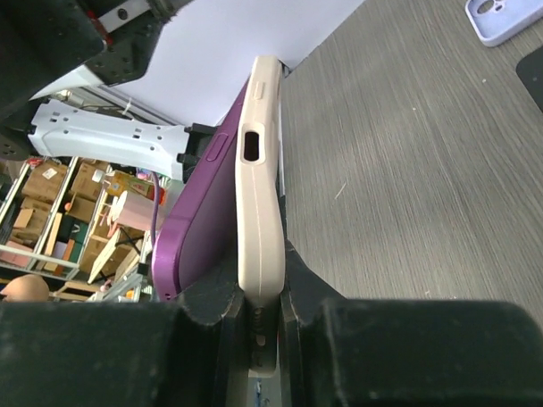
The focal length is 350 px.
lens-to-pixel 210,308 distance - 74 mm
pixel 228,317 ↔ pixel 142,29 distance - 210 mm
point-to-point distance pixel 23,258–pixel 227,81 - 3525 mm
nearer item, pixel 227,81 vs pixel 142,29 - Pixel 142,29
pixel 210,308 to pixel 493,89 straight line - 354 mm
